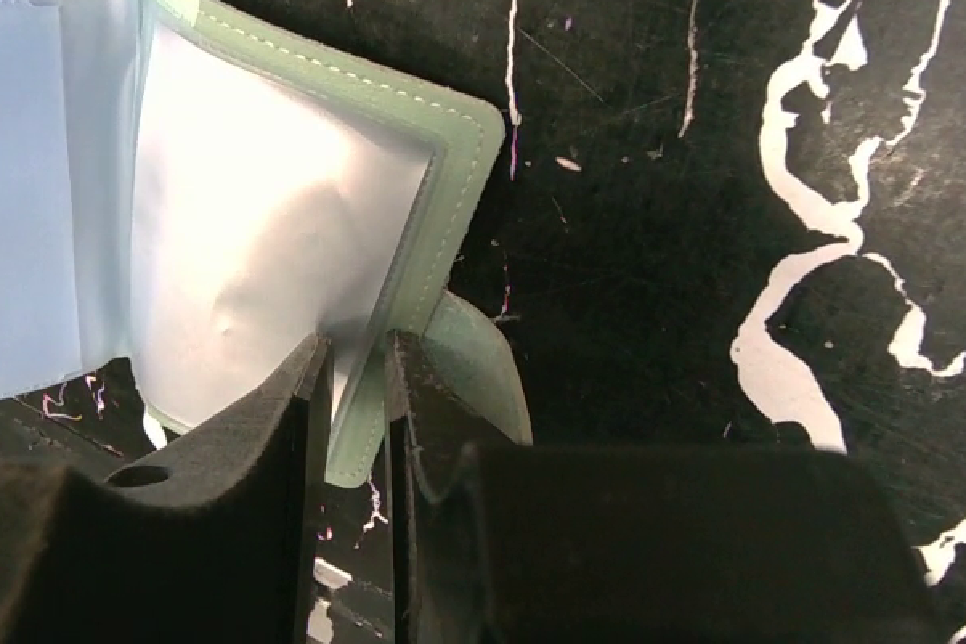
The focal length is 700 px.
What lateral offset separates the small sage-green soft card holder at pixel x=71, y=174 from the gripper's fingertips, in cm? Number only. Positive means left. 5.7
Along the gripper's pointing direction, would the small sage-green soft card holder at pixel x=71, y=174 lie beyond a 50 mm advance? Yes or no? No
